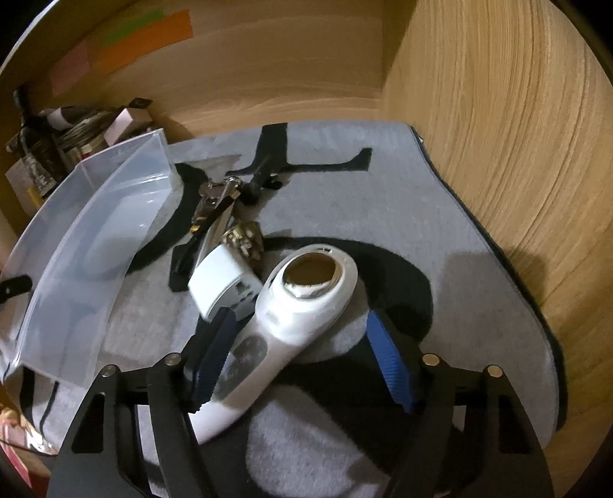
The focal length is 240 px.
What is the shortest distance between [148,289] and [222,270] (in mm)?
89

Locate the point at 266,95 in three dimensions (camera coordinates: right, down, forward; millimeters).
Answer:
(-59, -279, 347)

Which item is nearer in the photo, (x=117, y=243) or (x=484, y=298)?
(x=484, y=298)

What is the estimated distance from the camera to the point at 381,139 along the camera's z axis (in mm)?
271

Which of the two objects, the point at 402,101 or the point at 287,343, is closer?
the point at 287,343

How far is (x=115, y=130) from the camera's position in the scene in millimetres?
279

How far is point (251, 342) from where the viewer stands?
0.112m

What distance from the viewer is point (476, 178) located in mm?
165

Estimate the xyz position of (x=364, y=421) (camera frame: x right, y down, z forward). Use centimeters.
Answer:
(3.3, 8.6, 9.7)

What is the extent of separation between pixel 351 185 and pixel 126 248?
23.9cm

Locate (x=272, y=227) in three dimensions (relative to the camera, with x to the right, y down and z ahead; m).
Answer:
(-0.022, -0.023, 0.195)

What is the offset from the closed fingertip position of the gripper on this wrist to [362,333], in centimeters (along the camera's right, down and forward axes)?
(3.6, 1.0, 0.1)

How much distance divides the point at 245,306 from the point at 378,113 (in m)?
0.417

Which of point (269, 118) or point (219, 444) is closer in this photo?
point (219, 444)

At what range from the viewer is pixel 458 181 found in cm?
19.6

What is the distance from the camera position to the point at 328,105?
363 millimetres

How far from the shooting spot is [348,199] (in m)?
0.213

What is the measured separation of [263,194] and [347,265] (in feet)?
0.451

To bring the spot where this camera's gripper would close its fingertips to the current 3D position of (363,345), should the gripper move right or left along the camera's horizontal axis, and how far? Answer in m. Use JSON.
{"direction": "right", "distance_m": 0.035}

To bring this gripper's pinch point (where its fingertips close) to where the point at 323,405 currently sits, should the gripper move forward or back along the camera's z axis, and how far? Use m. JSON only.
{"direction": "back", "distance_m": 0.024}

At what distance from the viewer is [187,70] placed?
28.7 centimetres

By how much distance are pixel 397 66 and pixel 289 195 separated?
27.8 cm

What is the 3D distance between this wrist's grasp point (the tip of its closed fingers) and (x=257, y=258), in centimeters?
5.5

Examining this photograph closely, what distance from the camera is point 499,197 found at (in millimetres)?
138

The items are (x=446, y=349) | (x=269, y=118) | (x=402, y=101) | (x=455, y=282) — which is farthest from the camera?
(x=269, y=118)

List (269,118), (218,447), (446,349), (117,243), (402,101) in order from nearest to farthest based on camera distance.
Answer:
(218,447) < (446,349) < (117,243) < (402,101) < (269,118)

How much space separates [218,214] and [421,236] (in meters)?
0.165
